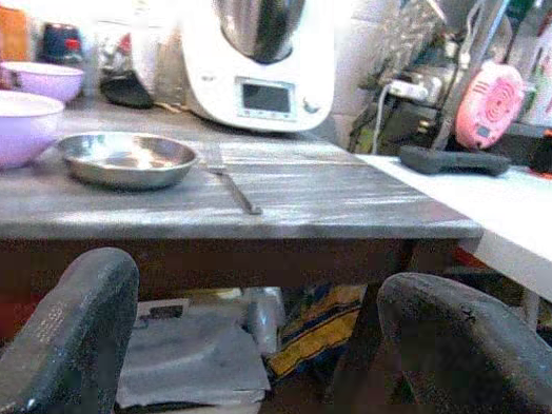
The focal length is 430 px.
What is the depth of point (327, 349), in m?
0.964
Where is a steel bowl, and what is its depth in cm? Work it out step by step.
Position in the image: (102, 155)
Edge pixels: (62, 154), (190, 167)
Size in pixels = √((190 − 62)² + (167 − 154)²) = 129 px
Actual size ≈ 13.9 cm
Distance = focal length × actual size ÷ size in pixels = 430 × 13.9 ÷ 129 = 46.3 cm
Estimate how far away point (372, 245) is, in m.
0.461
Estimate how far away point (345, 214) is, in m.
0.458
